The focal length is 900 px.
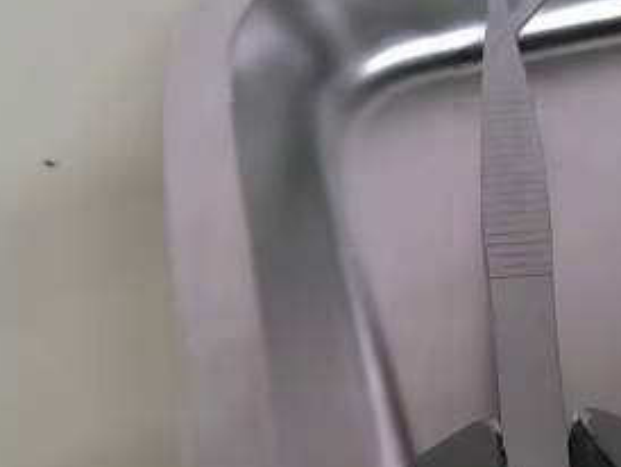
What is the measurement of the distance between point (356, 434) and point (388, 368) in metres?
0.01

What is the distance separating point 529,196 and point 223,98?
0.173 ft

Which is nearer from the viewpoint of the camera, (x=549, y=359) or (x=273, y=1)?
(x=549, y=359)

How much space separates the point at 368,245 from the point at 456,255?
1.4 centimetres

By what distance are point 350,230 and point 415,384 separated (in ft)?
0.10

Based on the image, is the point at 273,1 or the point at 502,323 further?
the point at 273,1

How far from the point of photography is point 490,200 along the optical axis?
114mm

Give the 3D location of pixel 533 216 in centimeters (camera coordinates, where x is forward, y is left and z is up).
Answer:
(11.1, -2.8, 0.2)

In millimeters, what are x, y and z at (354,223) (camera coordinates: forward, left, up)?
(141, -7, 1)

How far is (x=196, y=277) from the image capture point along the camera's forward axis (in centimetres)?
12.2

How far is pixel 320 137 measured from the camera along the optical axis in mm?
153

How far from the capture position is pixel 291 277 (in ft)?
0.41

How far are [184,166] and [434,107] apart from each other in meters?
0.05

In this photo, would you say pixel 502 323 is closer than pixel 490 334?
Yes

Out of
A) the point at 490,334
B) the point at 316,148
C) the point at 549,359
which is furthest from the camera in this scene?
the point at 316,148

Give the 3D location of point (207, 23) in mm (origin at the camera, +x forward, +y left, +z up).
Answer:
(155, 16, 34)

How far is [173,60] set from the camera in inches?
5.95

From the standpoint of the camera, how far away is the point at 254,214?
0.13 m

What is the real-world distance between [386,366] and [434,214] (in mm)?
29

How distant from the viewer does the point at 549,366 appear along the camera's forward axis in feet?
0.32

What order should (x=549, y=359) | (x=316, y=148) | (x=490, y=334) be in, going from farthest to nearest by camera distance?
(x=316, y=148) → (x=490, y=334) → (x=549, y=359)

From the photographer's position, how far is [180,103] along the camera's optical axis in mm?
145

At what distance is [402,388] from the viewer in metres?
0.12
